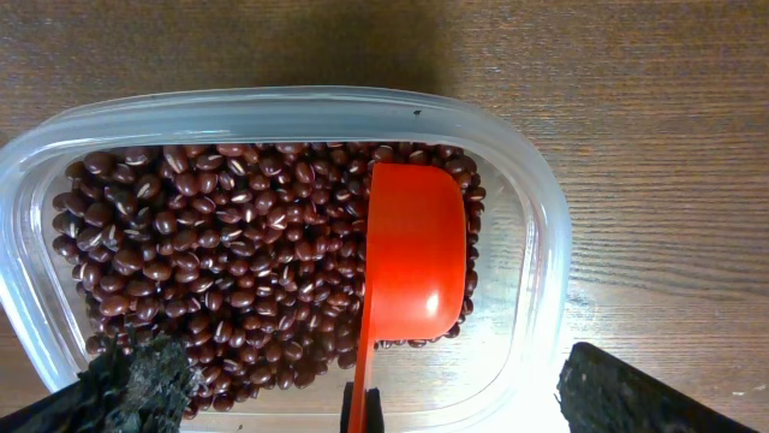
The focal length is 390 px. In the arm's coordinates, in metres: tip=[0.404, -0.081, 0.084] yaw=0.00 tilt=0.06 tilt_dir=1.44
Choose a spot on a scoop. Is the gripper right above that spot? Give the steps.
Scoop: pixel (415, 244)
Spot straight below the gripper: (380, 311)
Gap right in the image ≈ 0.010 m
Gap up in the image ≈ 0.019 m
Image right, in the arm's axes = (cos(yaw), sin(yaw)) = (cos(0.00), sin(0.00)) = (1.000, 0.000)
Image up, in the arm's axes = (-sin(yaw), cos(yaw)) = (0.000, 1.000)
Move = gap right · image right + gap up · image up = 0.010 · (1.000, 0.000) + 0.019 · (0.000, 1.000) = (0.010, 0.019) m
Goal = tip + move = (0.404, -0.081) + (0.010, 0.019) = (0.414, -0.062) m
Distance to move = √(0.010² + 0.019²) = 0.021 m
Lined up (within 0.02 m)? 0.021 ≥ 0.02, so no
